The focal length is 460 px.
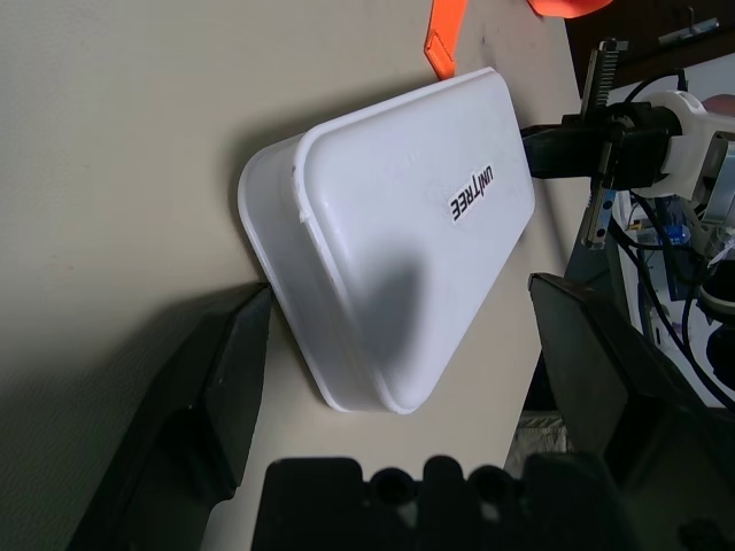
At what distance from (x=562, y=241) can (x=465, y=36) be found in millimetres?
264

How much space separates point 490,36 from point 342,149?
26.0cm

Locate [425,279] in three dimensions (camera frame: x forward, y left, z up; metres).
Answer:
(0.145, -0.018, 0.000)

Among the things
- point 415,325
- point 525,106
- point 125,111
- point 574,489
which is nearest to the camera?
point 574,489

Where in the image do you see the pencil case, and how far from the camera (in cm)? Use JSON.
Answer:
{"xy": [389, 218], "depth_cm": 13.1}

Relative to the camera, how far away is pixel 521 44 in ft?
1.27

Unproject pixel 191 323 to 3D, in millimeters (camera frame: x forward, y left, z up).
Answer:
(108, 43, -11)

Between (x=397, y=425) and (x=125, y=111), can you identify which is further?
(x=397, y=425)

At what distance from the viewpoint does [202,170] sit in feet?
0.37

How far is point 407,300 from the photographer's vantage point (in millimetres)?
135

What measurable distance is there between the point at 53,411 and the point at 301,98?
109mm

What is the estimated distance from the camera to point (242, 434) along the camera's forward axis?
9.5cm

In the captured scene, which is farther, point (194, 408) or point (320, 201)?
point (320, 201)

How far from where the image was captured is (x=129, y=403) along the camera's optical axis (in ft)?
0.31

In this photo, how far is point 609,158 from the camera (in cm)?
26.9

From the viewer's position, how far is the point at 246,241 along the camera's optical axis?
122 mm

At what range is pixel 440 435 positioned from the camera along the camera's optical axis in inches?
8.26

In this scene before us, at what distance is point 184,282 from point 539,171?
9.75 inches
